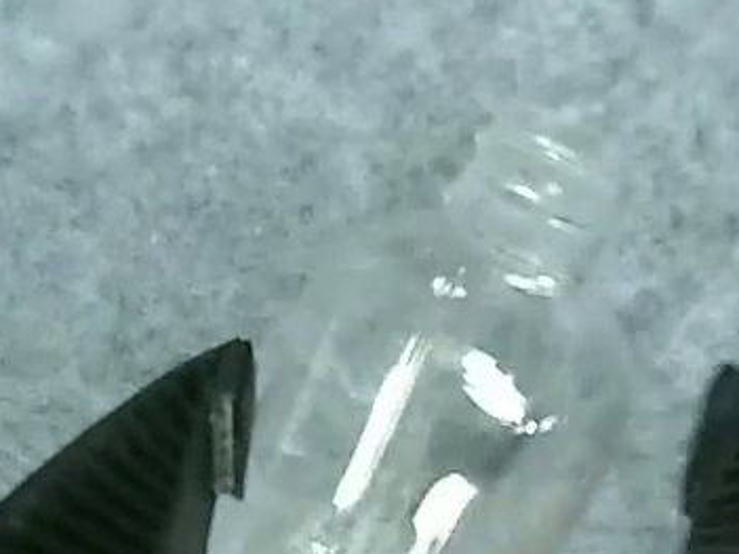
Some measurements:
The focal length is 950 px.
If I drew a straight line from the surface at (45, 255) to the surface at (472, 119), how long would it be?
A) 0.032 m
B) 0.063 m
B
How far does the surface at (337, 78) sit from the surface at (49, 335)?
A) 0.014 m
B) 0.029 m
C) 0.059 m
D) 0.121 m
C
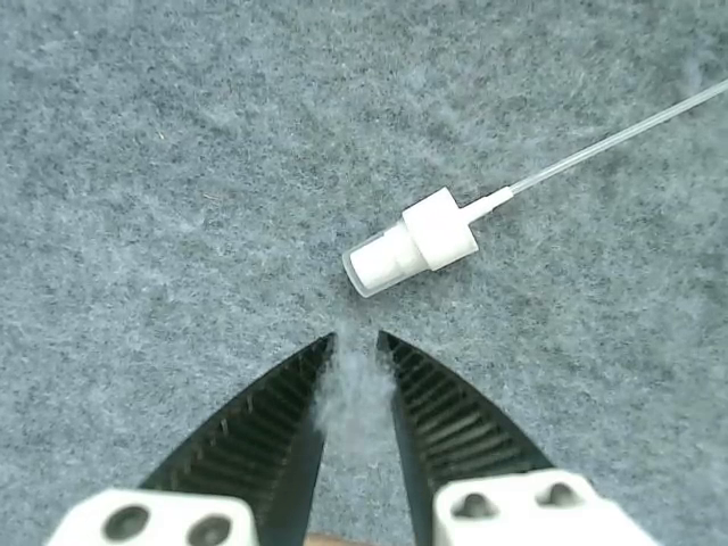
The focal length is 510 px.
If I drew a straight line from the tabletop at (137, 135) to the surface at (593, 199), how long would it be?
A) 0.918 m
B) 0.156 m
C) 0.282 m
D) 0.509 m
B
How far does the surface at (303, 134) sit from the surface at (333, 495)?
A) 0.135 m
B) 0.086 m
A
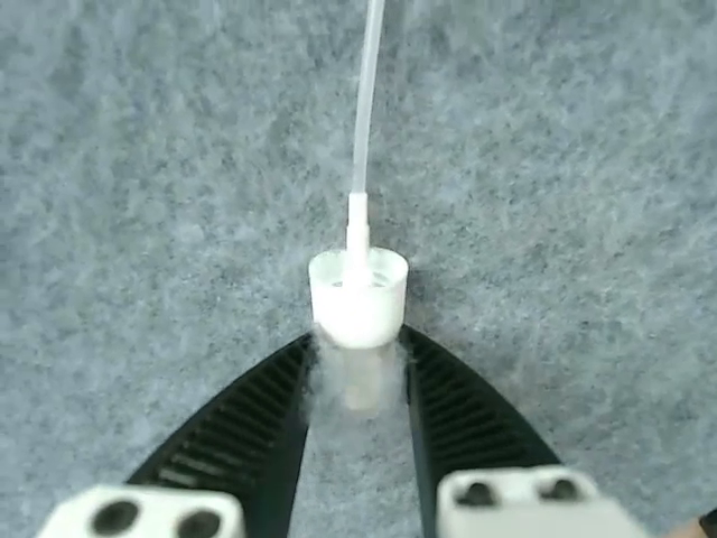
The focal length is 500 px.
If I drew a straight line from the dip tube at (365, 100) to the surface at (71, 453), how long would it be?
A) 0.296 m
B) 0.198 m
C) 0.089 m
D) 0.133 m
D
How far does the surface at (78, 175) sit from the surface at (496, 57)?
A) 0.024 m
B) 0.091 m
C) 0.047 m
B
